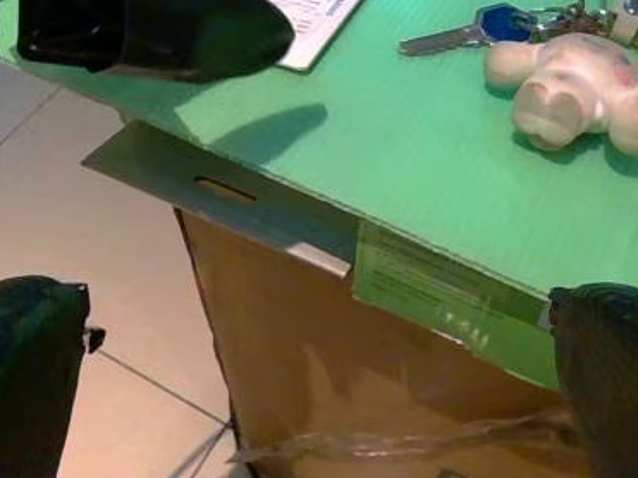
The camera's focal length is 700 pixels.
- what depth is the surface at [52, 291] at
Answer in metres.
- The surface at [52, 291] sits about 0.087m away.
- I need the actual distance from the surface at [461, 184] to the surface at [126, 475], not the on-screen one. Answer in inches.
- It comes to 25.7in.
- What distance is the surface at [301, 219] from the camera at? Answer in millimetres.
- The camera is 245mm from the surface at [301, 219].
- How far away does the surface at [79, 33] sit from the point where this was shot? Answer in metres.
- Maybe 0.147m.
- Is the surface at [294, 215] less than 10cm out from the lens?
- no
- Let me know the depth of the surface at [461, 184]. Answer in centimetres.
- 19.7cm.
